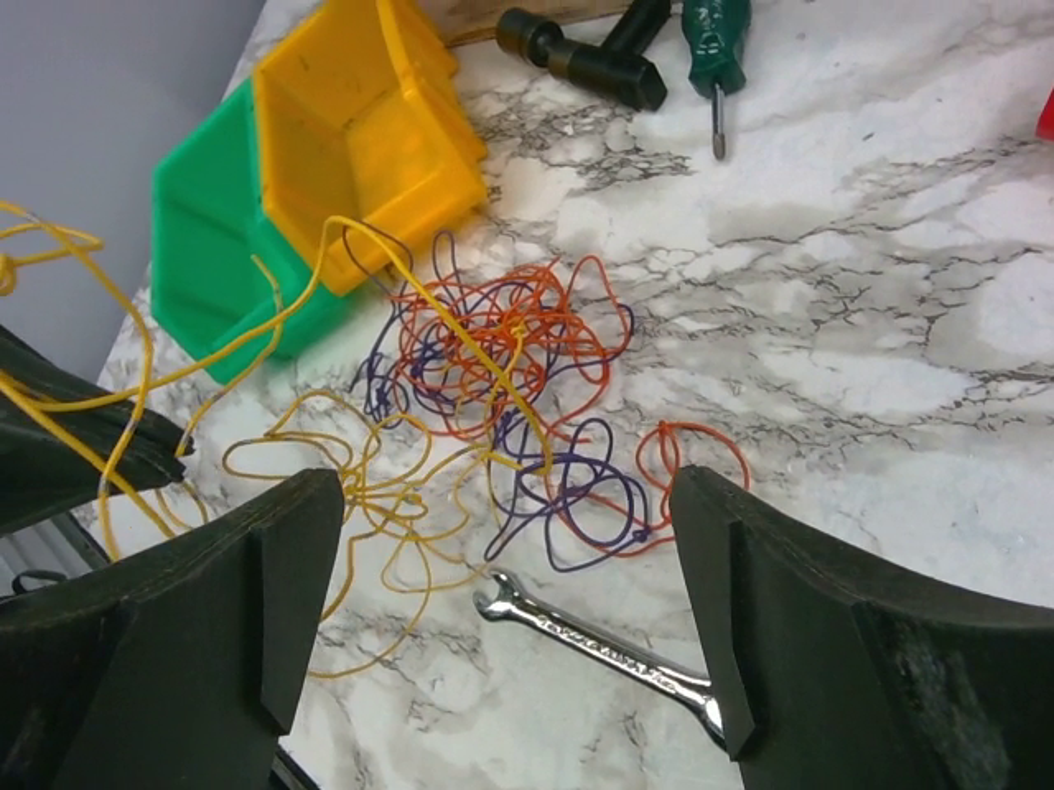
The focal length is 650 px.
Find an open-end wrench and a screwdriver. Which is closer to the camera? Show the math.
Open-end wrench: at (667, 678), depth: about 26.4 cm
Screwdriver: at (715, 25), depth: about 30.9 cm
Depths: 26.4 < 30.9
Closer: open-end wrench
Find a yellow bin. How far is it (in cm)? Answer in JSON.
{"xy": [368, 139], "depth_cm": 48.3}
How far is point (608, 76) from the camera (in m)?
0.34
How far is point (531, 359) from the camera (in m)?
0.35
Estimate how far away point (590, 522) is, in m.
0.30
